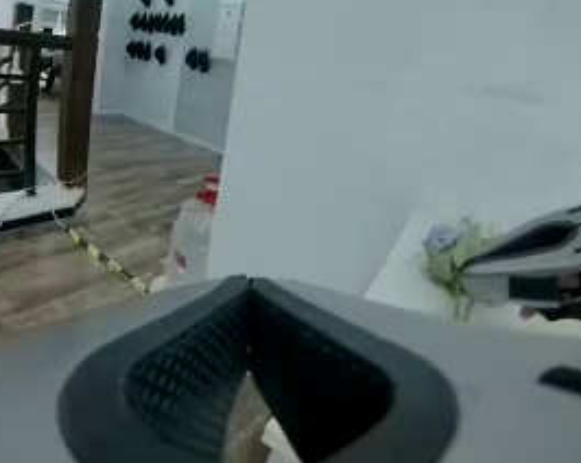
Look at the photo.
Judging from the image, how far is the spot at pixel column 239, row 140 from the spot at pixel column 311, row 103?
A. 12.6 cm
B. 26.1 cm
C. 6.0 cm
B. 26.1 cm
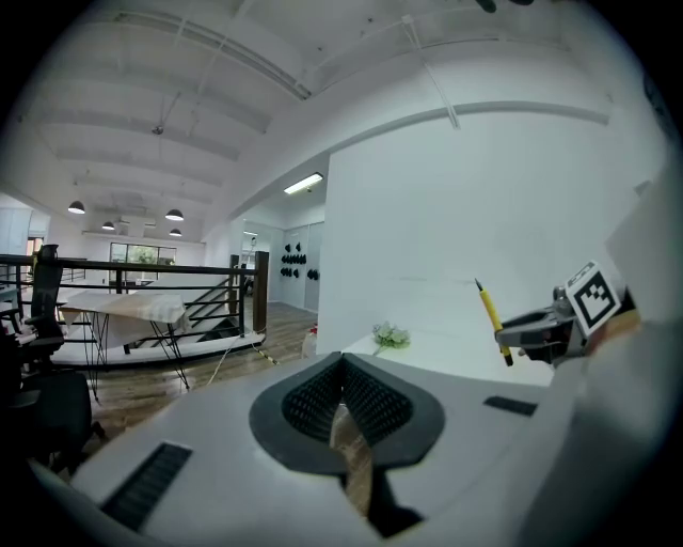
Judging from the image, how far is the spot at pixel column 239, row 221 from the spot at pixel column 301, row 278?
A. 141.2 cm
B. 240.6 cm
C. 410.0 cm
B. 240.6 cm
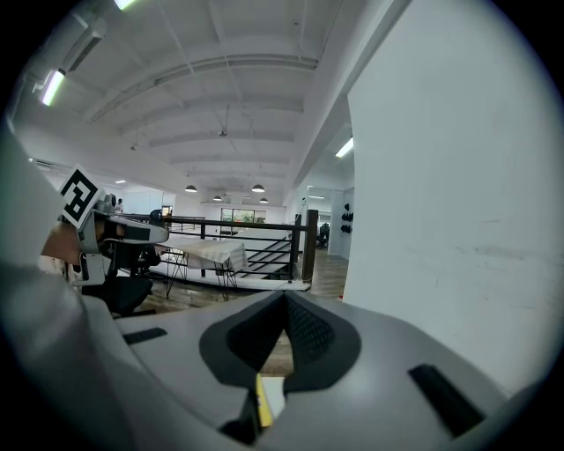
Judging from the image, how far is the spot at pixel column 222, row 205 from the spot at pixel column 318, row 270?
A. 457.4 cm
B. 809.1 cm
A. 457.4 cm
